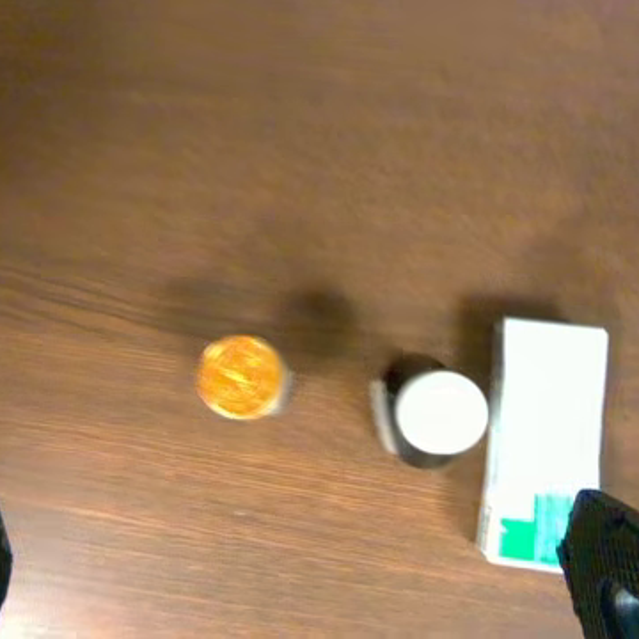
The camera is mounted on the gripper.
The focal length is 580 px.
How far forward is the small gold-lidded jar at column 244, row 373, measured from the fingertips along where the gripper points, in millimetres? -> 168 millimetres
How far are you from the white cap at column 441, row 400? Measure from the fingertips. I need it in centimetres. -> 12.8 centimetres
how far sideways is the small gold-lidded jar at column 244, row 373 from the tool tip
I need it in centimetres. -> 2.2 centimetres left
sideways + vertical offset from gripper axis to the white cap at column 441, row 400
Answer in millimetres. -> 55 millimetres right, then 46 millimetres down
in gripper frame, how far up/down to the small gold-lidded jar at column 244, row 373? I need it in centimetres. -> 7.3 centimetres down
